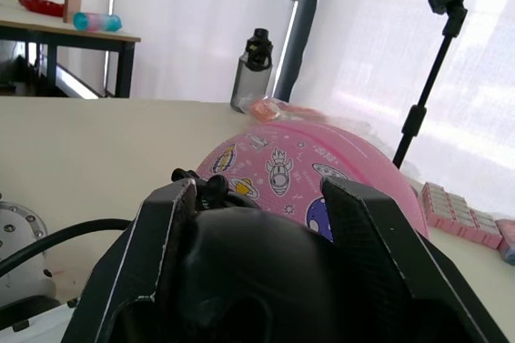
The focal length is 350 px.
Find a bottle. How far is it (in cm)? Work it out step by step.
Position in the image: (255, 63)
Opposite edges: (248, 96), (262, 28)
Size in pixels = sqrt((262 - 248)^2 + (96 - 28)^2) = 69 px
Real size: about 17.4 cm
Distance from the camera = focal length * real size / size in pixels = 350 * 17.4 / 69 = 88.3 cm
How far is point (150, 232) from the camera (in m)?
0.07
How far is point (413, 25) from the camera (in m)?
0.82
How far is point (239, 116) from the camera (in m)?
0.92
